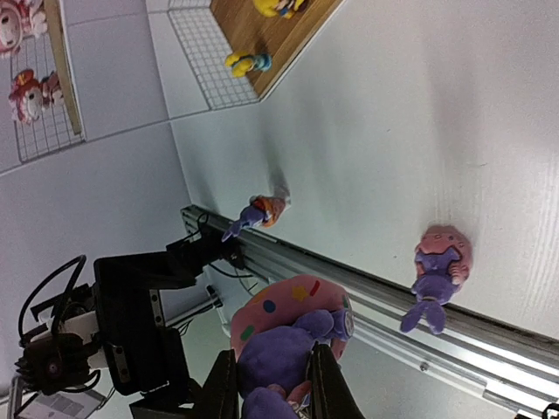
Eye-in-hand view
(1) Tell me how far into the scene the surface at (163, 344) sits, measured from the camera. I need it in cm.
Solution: 23.1cm
